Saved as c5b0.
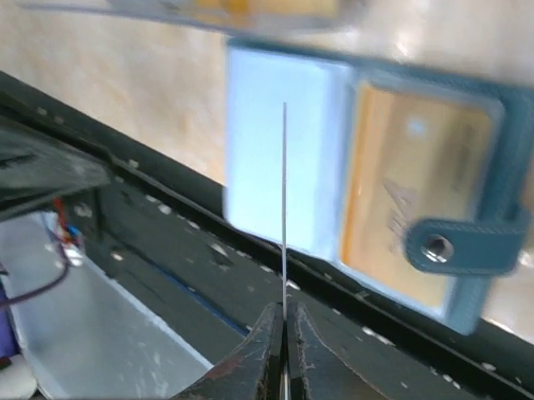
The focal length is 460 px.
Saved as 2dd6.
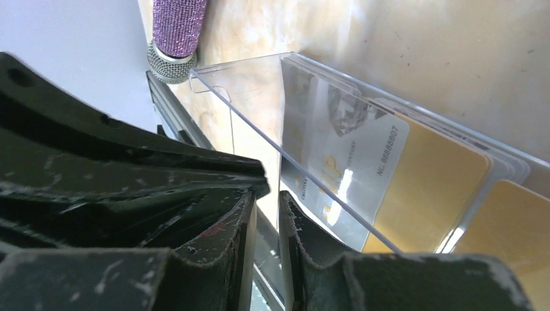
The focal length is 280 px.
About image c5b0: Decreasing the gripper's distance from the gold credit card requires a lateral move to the right.
